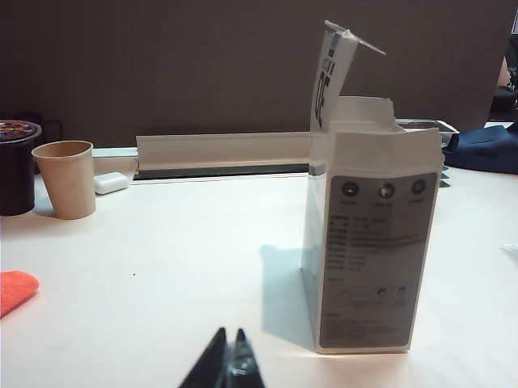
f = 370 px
1. If this photo were cut into a left photo and a right photo, which one, right or left, would the paper cup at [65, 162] mostly be missing from?
right
2. For the longest reach from an image edge to the paper cup, should the arm enter from the left or right edge?
right
